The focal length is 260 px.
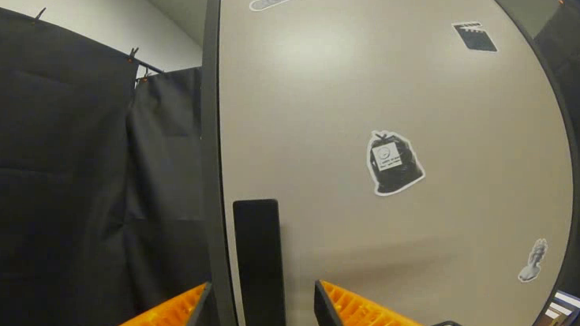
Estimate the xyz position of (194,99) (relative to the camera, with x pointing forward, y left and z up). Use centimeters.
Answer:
(108.0, 42.5, 33.7)

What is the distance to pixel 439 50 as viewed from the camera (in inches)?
6.99

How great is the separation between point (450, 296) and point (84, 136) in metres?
1.15

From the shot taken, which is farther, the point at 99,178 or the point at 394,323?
the point at 99,178

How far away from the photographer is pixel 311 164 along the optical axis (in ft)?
0.60

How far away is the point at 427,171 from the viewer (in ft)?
0.55

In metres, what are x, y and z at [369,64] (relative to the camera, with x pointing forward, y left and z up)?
(0.187, -0.064, 0.091)

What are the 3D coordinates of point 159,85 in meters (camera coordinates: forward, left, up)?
(1.067, 0.607, 0.431)

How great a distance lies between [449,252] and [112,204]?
1.09 metres

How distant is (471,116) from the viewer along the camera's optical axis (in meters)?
0.17

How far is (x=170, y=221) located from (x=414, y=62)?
97.7 cm

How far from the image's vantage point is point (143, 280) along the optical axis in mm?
809

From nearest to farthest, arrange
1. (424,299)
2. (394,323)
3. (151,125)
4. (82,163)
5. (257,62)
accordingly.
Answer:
(394,323) → (424,299) → (257,62) → (82,163) → (151,125)

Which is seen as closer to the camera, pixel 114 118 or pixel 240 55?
pixel 240 55

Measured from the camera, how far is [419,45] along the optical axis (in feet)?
0.60

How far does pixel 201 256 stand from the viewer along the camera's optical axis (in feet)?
2.93

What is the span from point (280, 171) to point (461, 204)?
13.9 cm

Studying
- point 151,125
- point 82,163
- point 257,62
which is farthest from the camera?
point 151,125

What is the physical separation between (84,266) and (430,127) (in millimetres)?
1058

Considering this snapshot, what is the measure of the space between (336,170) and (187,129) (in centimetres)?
100.3

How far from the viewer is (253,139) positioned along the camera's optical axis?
192 mm

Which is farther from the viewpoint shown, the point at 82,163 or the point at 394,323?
the point at 82,163

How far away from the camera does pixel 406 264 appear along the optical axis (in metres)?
0.16
